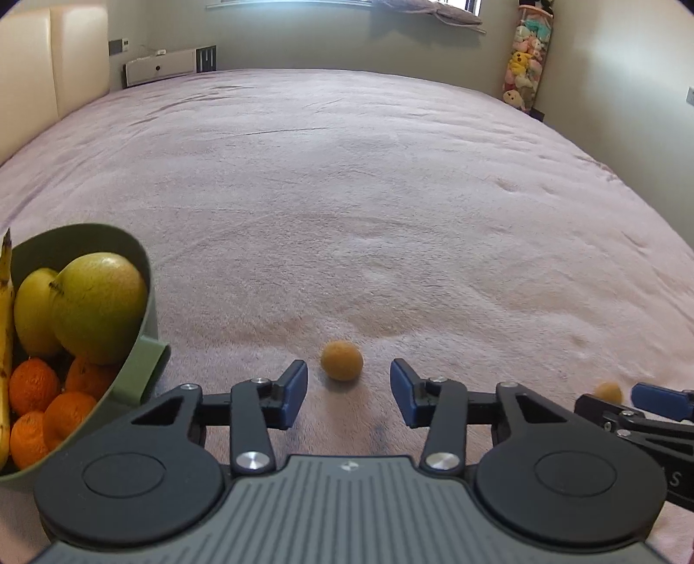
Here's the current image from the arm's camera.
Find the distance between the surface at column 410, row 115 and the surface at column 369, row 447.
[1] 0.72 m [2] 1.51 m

1

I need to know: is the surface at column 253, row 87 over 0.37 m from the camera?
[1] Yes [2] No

1

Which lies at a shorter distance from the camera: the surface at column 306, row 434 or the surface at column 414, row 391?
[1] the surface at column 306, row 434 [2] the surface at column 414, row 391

2

